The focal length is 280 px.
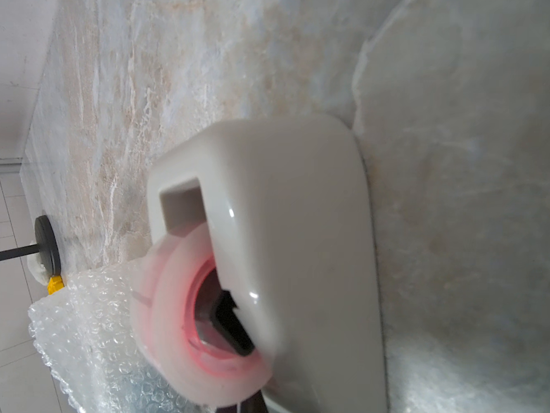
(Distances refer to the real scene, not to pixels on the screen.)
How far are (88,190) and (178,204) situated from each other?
0.917 feet

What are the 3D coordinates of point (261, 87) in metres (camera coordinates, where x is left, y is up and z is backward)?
(0.006, 0.044, -0.117)

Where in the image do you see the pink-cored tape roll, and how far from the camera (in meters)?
(167,317), 0.066 meters

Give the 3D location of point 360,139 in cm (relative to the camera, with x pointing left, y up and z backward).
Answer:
(-2.6, 1.9, -9.4)

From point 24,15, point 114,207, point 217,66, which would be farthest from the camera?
point 24,15

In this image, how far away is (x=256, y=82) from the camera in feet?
0.386

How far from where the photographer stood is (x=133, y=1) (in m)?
0.170

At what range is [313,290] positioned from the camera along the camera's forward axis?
0.074 metres

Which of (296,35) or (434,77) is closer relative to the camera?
(434,77)

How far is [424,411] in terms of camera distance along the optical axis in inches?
3.61

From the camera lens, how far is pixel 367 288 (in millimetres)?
91

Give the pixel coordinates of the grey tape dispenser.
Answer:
(306, 232)

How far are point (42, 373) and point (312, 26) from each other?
39.67 inches

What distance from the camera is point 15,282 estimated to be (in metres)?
0.663

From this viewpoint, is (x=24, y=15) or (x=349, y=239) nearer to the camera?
(x=349, y=239)

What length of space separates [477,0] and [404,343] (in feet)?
0.288

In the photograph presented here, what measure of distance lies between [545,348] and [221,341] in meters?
0.079

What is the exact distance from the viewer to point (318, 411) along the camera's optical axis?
0.078m

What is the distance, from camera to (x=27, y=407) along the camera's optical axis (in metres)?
0.636
